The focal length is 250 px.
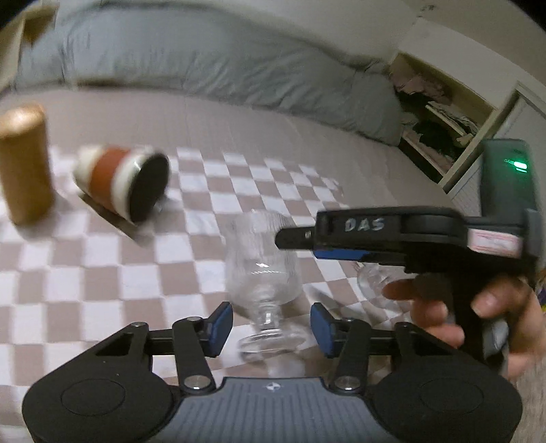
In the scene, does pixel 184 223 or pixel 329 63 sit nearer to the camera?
pixel 184 223

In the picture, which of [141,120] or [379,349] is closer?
[379,349]

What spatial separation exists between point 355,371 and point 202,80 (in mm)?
951

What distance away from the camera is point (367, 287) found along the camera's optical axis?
33.4 cm

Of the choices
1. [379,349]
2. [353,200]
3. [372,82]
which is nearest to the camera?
[379,349]

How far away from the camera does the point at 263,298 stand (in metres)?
0.22

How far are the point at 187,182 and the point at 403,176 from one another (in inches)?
40.04

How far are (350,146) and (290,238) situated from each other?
3.228 feet

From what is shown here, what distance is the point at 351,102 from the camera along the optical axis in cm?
106.9

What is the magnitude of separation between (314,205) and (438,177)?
3.952 feet

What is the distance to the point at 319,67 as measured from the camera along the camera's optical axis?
97.8 centimetres

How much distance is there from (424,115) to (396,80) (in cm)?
30.5

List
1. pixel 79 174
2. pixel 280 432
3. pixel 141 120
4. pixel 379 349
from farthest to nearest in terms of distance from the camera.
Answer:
pixel 141 120 → pixel 79 174 → pixel 379 349 → pixel 280 432

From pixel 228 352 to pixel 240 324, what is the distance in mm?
31

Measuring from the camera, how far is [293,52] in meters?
0.91

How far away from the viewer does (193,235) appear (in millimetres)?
279

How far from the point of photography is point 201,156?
1.241 feet

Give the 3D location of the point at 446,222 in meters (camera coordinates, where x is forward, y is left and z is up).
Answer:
(0.097, -0.080, 0.012)

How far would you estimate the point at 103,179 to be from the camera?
0.673ft

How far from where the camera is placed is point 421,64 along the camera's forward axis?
1.10m

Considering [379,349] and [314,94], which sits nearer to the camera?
[379,349]

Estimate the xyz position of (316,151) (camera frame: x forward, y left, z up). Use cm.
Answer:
(79.0, -14.2, 31.6)

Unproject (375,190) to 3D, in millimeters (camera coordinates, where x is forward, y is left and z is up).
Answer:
(779, -338, 189)
